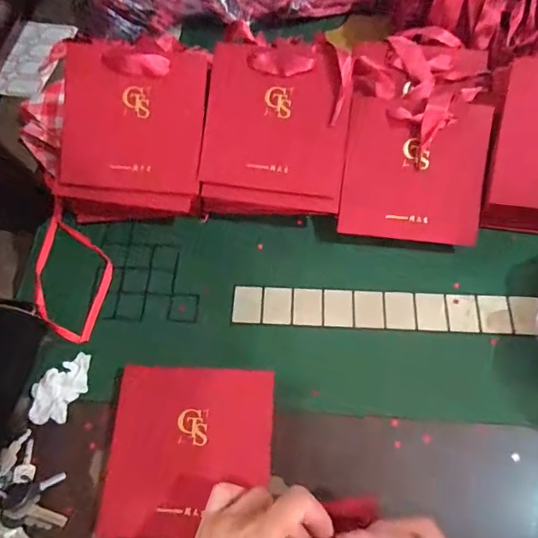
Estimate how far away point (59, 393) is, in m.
0.403
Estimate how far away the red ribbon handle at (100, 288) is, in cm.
47.1
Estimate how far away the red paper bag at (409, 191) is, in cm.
45.0
